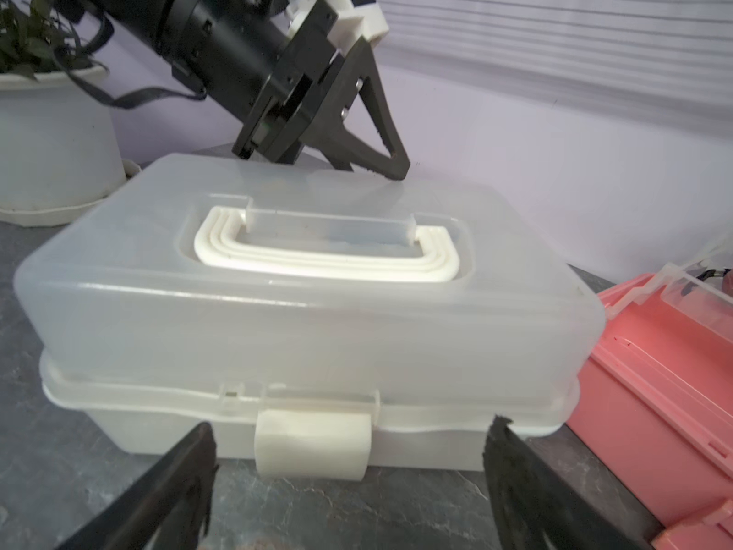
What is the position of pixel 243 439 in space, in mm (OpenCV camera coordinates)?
(-67, 82, 163)

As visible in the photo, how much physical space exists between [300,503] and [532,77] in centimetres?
48.4

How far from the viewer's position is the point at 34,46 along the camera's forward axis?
10.59 inches

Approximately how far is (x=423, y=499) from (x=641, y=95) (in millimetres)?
431

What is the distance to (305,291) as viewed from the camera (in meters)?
0.125

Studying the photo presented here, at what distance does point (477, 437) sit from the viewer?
0.172 meters

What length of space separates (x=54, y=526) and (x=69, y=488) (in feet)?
0.056

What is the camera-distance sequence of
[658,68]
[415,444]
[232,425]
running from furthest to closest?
1. [658,68]
2. [415,444]
3. [232,425]

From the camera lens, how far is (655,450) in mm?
193

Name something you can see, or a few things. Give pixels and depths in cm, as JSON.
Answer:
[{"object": "catch", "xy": [312, 445], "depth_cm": 14.2}]

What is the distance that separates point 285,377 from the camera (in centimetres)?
14.1

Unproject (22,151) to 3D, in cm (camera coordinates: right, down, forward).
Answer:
(-36.0, -12.0, 29.3)

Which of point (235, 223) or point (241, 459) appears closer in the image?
point (235, 223)

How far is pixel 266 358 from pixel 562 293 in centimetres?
13.5

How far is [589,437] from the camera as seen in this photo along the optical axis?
0.763 ft

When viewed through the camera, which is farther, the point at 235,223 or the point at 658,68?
the point at 658,68

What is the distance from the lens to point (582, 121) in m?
0.386

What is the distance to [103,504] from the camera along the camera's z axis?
0.164 metres
